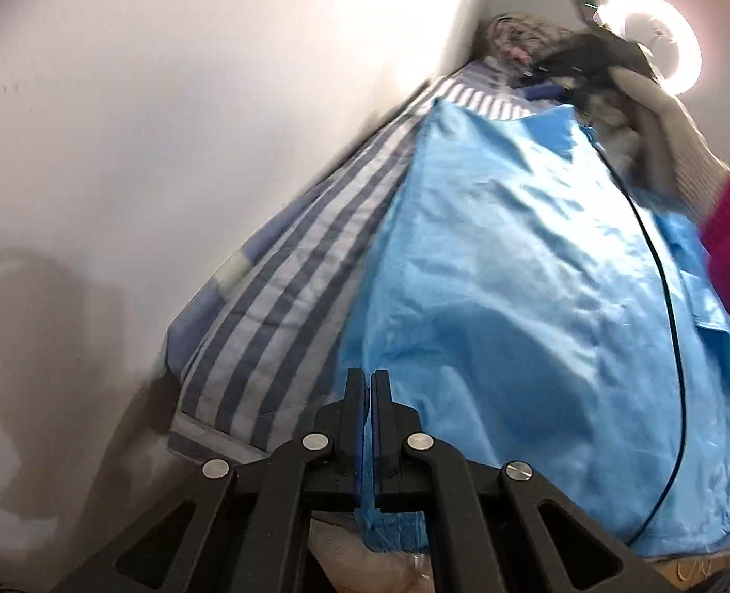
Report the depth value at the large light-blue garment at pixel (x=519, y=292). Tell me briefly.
22.5 cm from the camera.
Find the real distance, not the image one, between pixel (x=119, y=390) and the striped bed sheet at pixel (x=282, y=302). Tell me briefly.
Somewhere around 12.8 cm.
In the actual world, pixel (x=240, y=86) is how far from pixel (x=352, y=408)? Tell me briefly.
About 18.8 cm, straight-line.
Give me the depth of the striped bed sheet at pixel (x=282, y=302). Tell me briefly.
It's 20.5 cm away.
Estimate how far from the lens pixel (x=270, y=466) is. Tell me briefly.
That's 6.4 cm.
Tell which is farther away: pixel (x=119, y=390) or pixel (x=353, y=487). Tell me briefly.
Pixel (x=119, y=390) is further away.
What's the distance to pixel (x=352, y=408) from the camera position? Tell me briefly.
About 9.1 cm from the camera.
